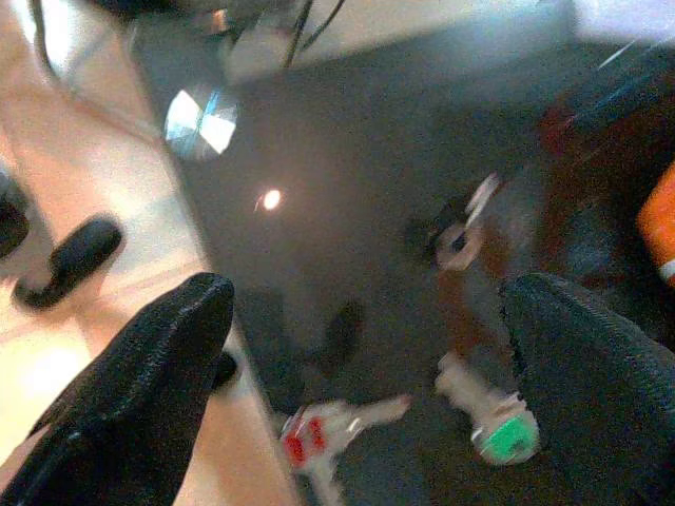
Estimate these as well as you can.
Query: Length of the straight line joining the green-tagged key at <492, 421> and pixel <139, 483>?
Result: 15.4 centimeters
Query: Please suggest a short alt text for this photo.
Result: Blurry wrist-camera view of small items on a dark surface
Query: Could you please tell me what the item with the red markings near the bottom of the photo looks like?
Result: It looks like a key or a small bunch of keys with a red-marked head or tag.
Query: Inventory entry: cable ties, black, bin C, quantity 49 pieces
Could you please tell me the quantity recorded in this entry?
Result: 49 pieces
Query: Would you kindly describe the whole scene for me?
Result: This is a blurry, tilted view from a gripper, with two dark fingers reaching in from the lower corners. Below them is a dark, shiny surface with several small items on it, including some with red and green markings. A pale, brightly lit area lies to the left, and something orange shows at the right edge.
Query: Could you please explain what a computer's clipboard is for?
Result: It temporarily holds copied or cut content so that it can be pasted somewhere else.
